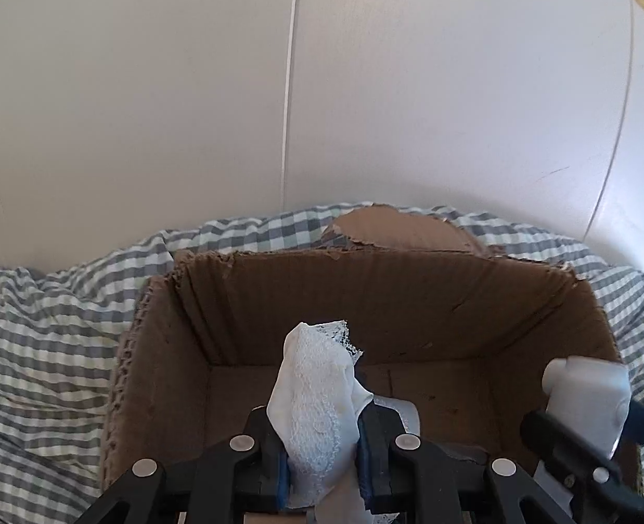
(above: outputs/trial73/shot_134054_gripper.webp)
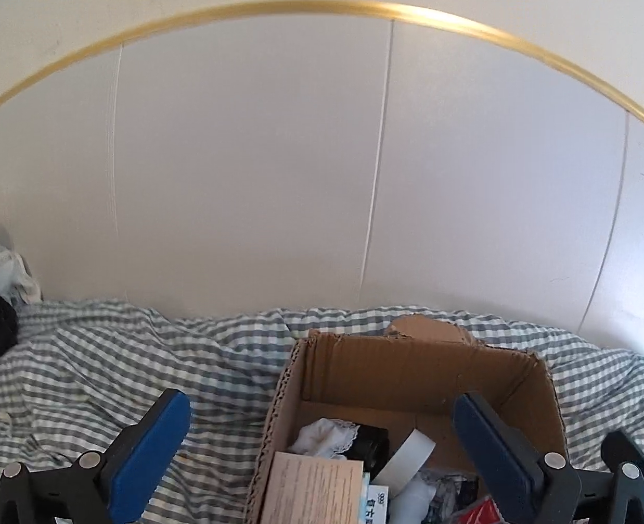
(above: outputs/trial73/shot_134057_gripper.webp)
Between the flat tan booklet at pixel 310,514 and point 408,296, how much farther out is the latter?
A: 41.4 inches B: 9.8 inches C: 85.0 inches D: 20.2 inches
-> B
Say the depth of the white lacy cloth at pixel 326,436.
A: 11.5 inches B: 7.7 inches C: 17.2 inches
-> A
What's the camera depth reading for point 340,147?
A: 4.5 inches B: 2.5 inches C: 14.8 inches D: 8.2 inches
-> C
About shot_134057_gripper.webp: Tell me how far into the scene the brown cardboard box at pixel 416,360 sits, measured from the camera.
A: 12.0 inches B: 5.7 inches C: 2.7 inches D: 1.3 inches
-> A
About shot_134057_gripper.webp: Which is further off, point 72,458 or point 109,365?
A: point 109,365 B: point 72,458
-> A
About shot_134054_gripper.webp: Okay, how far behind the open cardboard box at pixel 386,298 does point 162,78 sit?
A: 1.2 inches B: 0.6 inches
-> A
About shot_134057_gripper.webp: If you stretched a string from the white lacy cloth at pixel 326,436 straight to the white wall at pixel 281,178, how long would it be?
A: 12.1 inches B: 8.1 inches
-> A
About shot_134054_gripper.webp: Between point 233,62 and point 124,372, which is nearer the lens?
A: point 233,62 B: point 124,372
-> B
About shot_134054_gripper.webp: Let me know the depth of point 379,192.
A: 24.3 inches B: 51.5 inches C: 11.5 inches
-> C
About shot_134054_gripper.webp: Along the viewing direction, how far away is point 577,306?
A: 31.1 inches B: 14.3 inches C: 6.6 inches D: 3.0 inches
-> C
